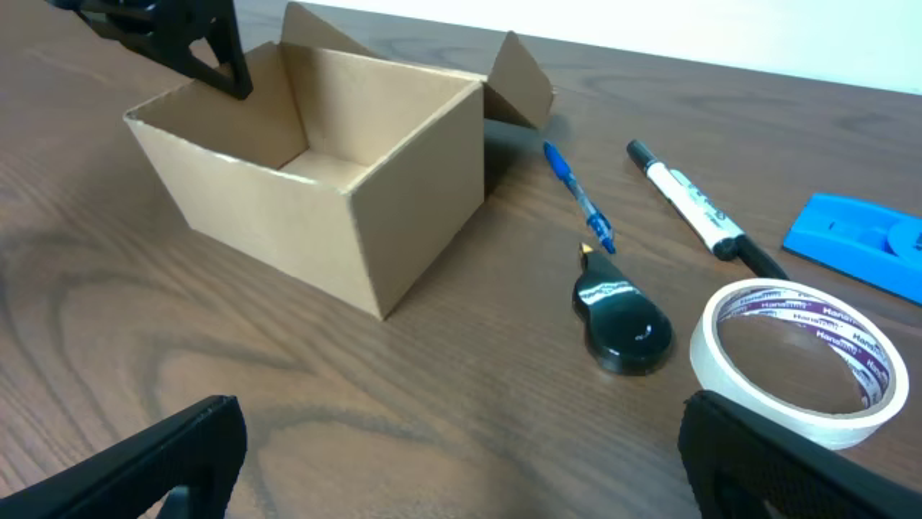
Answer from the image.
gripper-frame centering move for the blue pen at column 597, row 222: right: 9.8 centimeters and down: 4.4 centimeters
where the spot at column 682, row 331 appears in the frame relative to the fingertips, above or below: above
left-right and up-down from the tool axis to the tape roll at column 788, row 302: right: 18.9 centimeters and down: 6.2 centimeters
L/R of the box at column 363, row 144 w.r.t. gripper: left
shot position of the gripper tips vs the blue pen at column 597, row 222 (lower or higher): lower
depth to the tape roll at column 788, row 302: 26.5 centimeters
